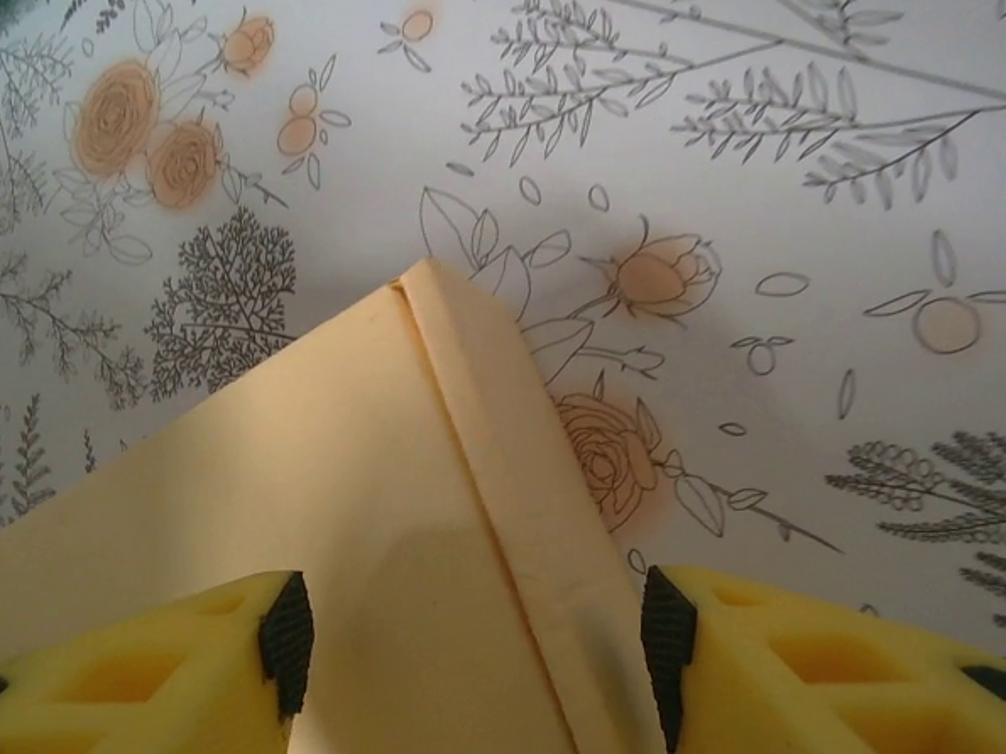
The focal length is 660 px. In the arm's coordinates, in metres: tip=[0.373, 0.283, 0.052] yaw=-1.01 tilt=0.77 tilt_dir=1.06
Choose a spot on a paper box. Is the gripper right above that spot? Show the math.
Paper box: pixel (391, 458)
Spot straight below the gripper: (478, 599)
Gap right in the image ≈ -0.012 m
Gap up in the image ≈ 0.020 m
Image right, in the arm's axes = (cos(yaw), sin(yaw)) = (cos(-1.01), sin(-1.01)) = (0.532, -0.847)
Image up, in the arm's axes = (-sin(yaw), cos(yaw)) = (0.847, 0.532)
Move = gap right × image right + gap up × image up = -0.012 × (0.532, -0.847) + 0.020 × (0.847, 0.532) = (0.011, 0.021) m
Target = tip + move = (0.373, 0.283) + (0.011, 0.021) = (0.384, 0.304) m
Length of the move = √(0.011² + 0.021²) = 0.024 m
Lined up (within 0.02 m)? 0.024 ≥ 0.02, so no
